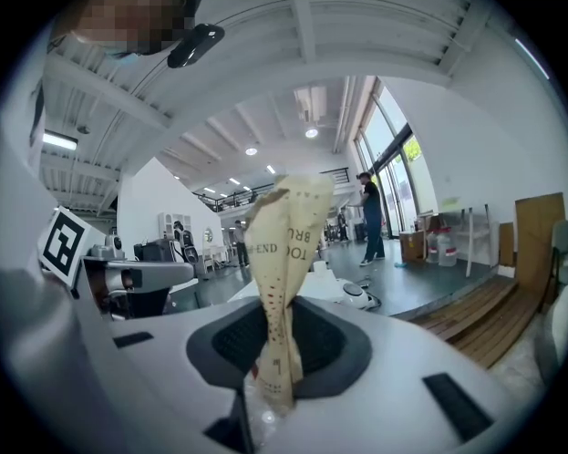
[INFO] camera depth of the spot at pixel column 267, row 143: 24 feet.
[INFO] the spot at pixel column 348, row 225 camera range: 21 feet.
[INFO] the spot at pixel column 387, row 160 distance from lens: 11 feet.
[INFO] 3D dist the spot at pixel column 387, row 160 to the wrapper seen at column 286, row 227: 17 feet.
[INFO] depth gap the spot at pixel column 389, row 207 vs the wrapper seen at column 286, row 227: 13 feet.
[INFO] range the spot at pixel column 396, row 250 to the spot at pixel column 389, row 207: 6 feet.
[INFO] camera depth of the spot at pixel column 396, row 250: 9 feet.
